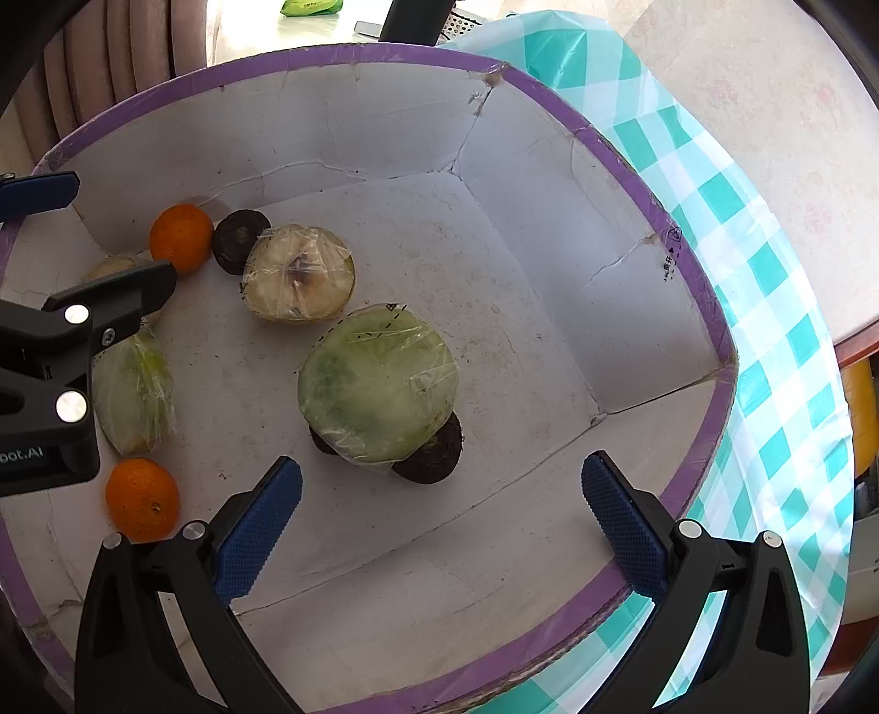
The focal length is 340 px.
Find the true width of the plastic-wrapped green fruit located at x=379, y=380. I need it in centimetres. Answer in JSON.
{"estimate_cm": 6.1}
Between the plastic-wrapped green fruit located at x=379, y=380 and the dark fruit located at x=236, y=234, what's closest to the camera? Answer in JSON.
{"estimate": "plastic-wrapped green fruit"}
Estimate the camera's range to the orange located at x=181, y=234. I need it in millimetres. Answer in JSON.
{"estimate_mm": 141}
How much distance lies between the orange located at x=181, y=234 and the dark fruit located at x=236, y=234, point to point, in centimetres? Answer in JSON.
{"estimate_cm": 3.6}
